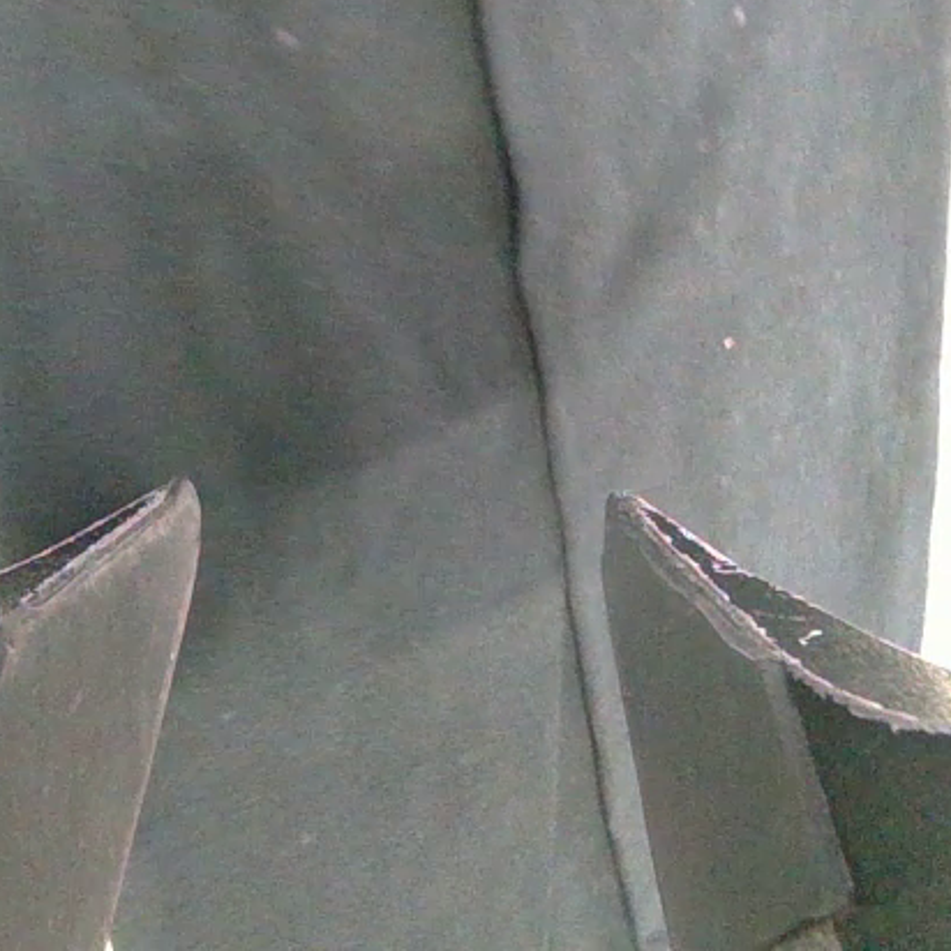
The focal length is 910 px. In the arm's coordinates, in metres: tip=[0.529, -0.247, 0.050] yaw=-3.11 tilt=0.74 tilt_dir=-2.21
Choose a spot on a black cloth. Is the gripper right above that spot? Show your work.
Black cloth: pixel (423, 199)
Going straight down, the gripper lands at: (327, 451)
Error right in the picture ≈ 0.020 m
Error up in the picture ≈ 0.047 m
Picture right, in the arm's axes = (cos(yaw), sin(yaw)) = (cos(-3.11), sin(-3.11)) = (-1.000, -0.032)
Picture up, in the arm's axes = (-sin(yaw), cos(yaw)) = (0.032, -1.000)
Move = error right · picture right + error up · picture up = 0.020 · (-1.000, -0.032) + 0.047 · (0.032, -1.000) = (-0.018, -0.048) m
New position = tip + move = (0.529, -0.247) + (-0.018, -0.048) = (0.511, -0.295) m
Distance to move = √((-0.018)² + (-0.048)²) = 0.051 m
Lined up (within 0.02 m)? 0.051 ≥ 0.02, so no
